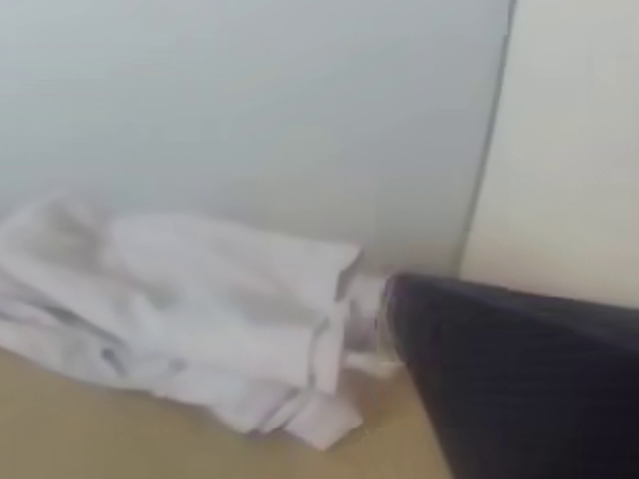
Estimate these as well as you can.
what depth is the spot at pixel (414,209) at
Report lengths in cm. Use a full sentence. Measured from the camera, the spot at pixel (414,209) is 90 centimetres away.
what depth is the spot at pixel (291,312) at
Report lengths in cm. Use a full sentence. Measured from the camera, the spot at pixel (291,312) is 41 centimetres away.
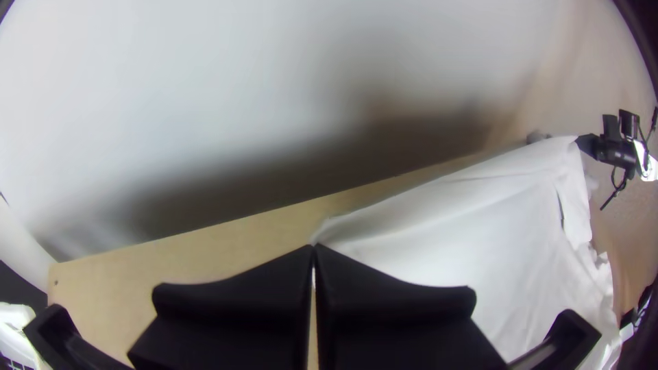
what depth is the spot at pixel (421,42) at
Report lengths in cm. Use a full sentence. Measured from the camera, the spot at pixel (421,42) is 34 centimetres away.
what depth is the spot at pixel (245,11) at
Report lengths in cm. Use a full sentence. Measured from the camera, the spot at pixel (245,11) is 23 centimetres away.
